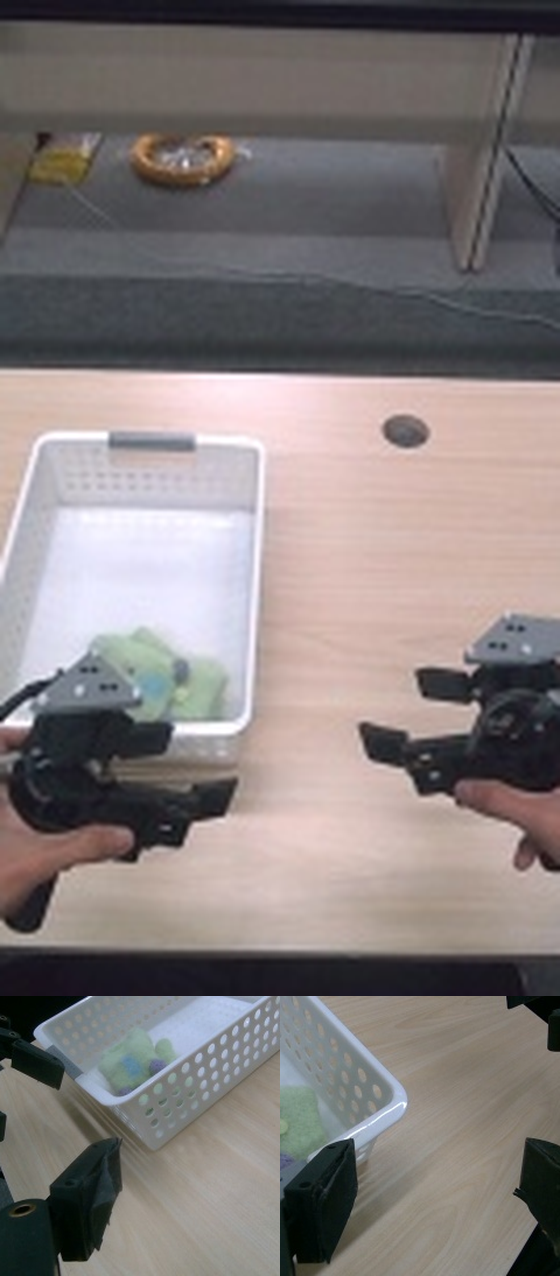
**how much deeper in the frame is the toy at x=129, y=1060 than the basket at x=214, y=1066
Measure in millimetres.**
Approximately 46 mm

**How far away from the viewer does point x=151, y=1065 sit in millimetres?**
Approximately 258 mm

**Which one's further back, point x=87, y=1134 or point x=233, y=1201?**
Point x=87, y=1134

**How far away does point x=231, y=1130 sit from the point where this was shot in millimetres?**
Approximately 235 mm

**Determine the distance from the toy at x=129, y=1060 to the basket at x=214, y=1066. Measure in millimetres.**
Approximately 92 mm

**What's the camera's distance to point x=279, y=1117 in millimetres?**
Approximately 223 mm

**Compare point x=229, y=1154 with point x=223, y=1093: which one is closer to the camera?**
Point x=229, y=1154

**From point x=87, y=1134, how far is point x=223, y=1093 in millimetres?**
Approximately 162 mm

